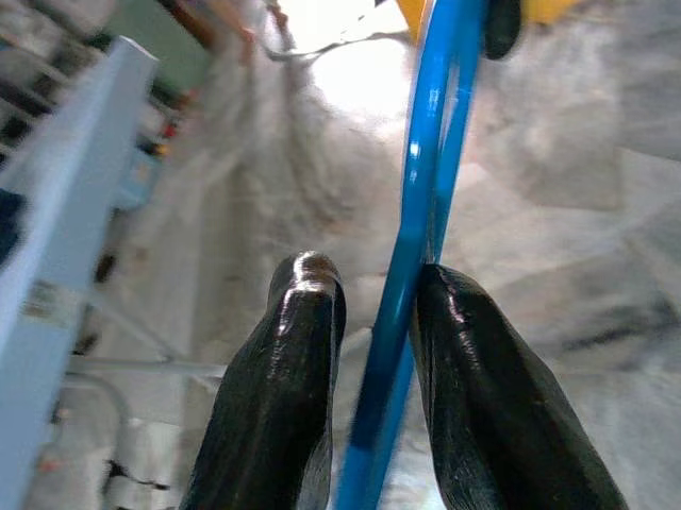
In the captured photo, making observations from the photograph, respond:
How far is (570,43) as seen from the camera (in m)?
1.03

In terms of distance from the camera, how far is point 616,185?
831 millimetres

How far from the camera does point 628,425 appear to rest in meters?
0.65

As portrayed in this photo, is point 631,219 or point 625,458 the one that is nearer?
point 625,458

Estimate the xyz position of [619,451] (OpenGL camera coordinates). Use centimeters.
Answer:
(40.7, -29.5, -64.0)

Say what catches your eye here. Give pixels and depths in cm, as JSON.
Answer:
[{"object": "blue bar", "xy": [426, 159], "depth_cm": 8.7}]

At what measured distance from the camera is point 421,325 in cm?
8.2

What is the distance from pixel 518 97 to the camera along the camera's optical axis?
104.5 centimetres

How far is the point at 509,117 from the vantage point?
103.4 centimetres

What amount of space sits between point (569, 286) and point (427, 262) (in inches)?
32.29

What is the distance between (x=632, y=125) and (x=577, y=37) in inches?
12.12

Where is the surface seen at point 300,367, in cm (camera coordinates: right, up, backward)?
(-0.6, -1.6, -6.2)

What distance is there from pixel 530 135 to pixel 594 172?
0.18 metres

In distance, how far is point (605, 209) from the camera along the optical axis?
823 millimetres

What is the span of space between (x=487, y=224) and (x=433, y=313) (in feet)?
3.00

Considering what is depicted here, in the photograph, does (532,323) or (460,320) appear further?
(532,323)

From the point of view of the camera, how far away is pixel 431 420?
3.04 inches

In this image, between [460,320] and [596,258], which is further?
[596,258]
